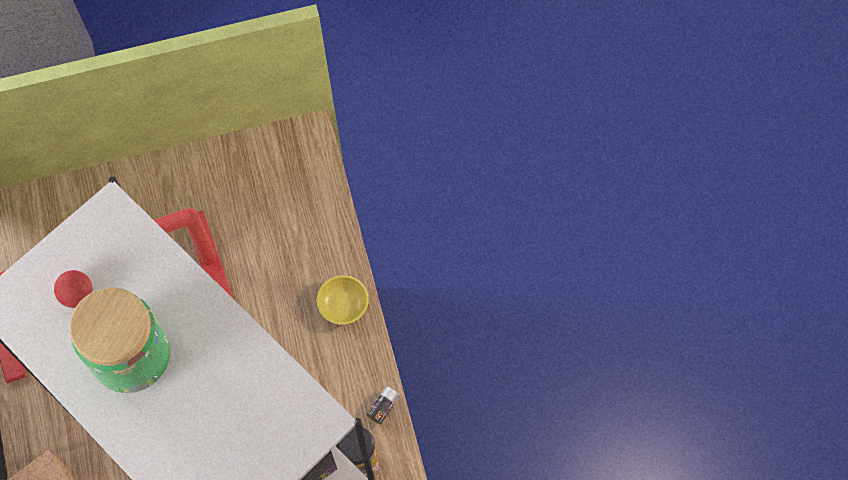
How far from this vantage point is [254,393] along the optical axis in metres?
1.459

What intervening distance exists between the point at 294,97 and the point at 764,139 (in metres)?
1.397

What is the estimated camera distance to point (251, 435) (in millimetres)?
1443

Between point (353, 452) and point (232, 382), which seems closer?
point (232, 382)

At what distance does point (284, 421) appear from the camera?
4.750 feet

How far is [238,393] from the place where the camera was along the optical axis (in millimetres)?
1459

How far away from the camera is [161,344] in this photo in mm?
1427

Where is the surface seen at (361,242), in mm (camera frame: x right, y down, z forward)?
(-96, 4, 2168)

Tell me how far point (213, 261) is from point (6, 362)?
338mm

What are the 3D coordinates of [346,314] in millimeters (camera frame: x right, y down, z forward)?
(-116, 112, 2121)

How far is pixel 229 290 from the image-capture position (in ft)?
6.989

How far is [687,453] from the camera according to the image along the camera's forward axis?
2.934m

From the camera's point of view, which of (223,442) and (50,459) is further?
(50,459)

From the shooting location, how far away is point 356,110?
3.241 meters

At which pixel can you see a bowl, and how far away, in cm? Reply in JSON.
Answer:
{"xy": [342, 299], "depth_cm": 213.0}

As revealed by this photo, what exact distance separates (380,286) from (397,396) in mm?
1034

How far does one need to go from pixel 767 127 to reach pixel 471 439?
0.989 metres

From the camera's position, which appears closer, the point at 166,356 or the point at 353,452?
the point at 166,356

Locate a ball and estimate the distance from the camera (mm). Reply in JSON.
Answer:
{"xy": [72, 288], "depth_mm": 1464}
